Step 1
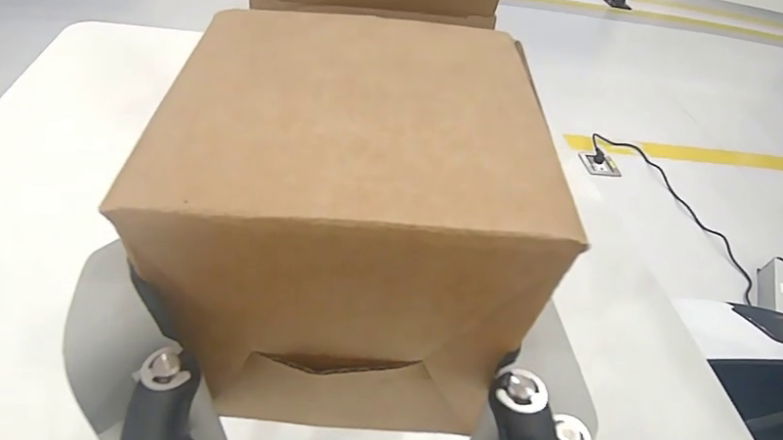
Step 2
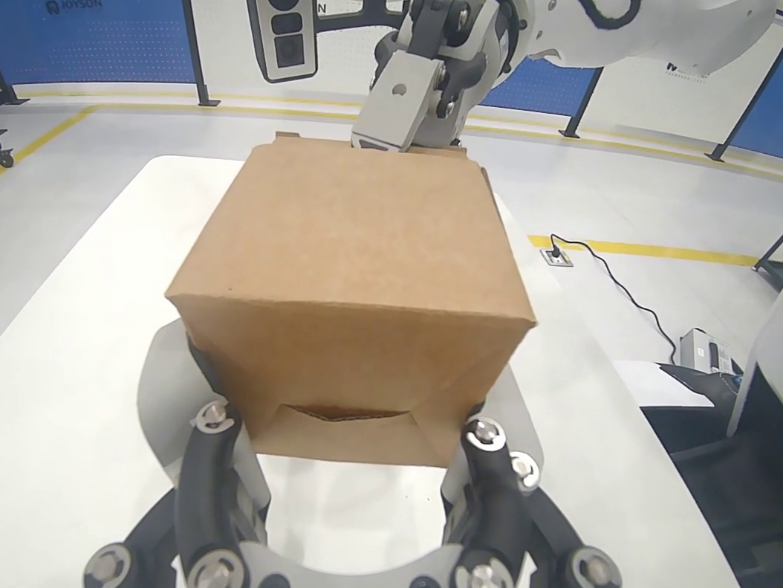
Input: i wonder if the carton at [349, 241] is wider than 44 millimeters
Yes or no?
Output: Yes
